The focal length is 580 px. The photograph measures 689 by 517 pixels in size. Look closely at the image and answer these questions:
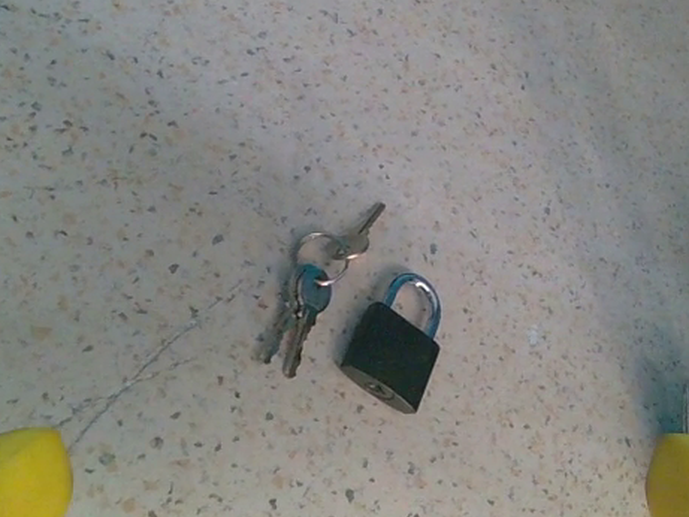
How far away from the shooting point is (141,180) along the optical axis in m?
0.19

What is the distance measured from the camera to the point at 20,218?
0.17 m

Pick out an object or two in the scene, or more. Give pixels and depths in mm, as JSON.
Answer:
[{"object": "black padlock", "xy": [392, 354], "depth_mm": 208}]

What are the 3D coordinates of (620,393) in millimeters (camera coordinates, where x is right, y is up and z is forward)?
(136, -67, 285)

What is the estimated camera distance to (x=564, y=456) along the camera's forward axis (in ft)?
0.83

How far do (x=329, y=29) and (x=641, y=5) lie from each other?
0.31 meters

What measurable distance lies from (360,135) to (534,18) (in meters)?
0.18

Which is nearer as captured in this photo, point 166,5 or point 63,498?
point 63,498

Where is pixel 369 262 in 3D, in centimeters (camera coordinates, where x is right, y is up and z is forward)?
(1.0, -0.1, 23.0)

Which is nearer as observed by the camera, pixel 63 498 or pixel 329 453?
pixel 63 498

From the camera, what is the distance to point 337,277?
0.22 metres

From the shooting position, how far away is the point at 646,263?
1.087ft

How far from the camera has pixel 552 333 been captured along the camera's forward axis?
272mm

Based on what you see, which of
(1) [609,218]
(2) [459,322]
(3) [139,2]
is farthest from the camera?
(1) [609,218]

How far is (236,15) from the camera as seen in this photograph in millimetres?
233

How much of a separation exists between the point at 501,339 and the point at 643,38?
0.30m

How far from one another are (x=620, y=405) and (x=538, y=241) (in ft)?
0.29

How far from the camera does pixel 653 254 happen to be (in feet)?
1.11
